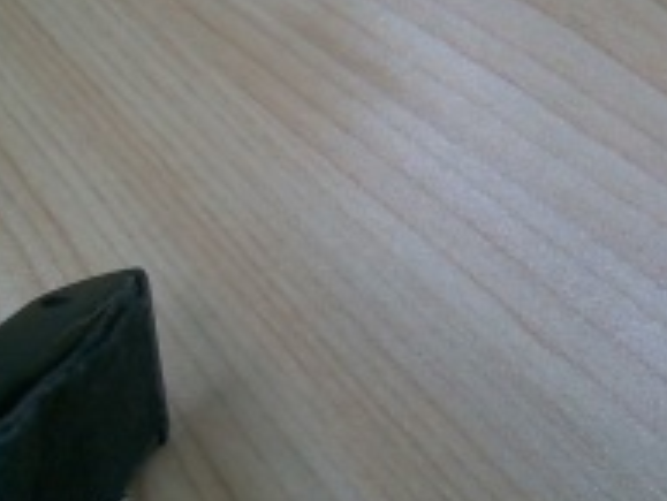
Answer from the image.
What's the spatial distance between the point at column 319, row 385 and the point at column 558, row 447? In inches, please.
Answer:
1.2 inches
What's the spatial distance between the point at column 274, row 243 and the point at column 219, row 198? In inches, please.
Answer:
0.5 inches
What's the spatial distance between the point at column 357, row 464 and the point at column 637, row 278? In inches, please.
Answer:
1.8 inches
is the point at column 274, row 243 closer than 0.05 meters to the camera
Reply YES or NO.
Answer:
NO
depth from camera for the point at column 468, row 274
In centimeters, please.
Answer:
10.3 centimeters
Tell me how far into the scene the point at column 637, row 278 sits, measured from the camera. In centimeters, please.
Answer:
9.9 centimeters
